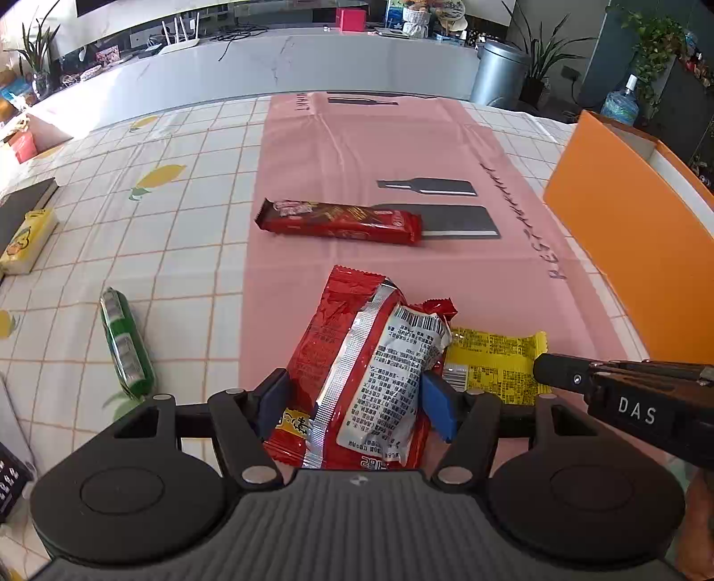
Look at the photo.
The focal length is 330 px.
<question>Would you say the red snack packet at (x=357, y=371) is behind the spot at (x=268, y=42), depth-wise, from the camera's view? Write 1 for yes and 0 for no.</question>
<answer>0</answer>
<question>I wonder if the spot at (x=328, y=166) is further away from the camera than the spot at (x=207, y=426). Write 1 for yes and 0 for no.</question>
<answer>1</answer>
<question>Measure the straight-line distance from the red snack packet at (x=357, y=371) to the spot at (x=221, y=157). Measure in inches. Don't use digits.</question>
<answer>Eleven inches</answer>
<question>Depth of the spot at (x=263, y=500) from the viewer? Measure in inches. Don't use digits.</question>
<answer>Two inches</answer>
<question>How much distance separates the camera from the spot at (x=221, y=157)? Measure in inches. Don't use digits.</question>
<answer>Twelve inches</answer>
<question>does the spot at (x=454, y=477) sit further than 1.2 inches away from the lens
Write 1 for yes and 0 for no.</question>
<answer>1</answer>
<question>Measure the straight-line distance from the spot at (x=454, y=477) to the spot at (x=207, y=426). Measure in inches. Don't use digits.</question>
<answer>Three inches</answer>
